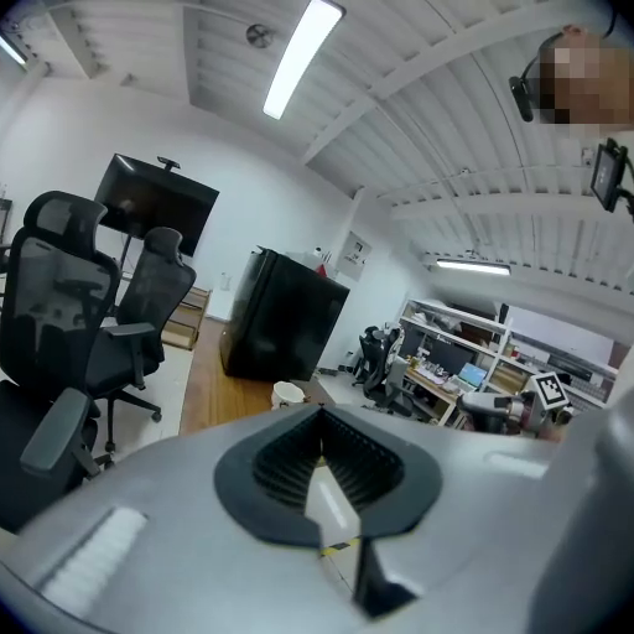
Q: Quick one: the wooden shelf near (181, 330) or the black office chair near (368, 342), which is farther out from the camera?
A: the black office chair
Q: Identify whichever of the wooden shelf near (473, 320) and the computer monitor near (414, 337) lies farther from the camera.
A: the computer monitor
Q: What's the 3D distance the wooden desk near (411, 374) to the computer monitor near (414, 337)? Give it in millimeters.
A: about 1403 millimetres
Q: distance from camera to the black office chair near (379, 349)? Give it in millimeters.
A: about 2525 millimetres
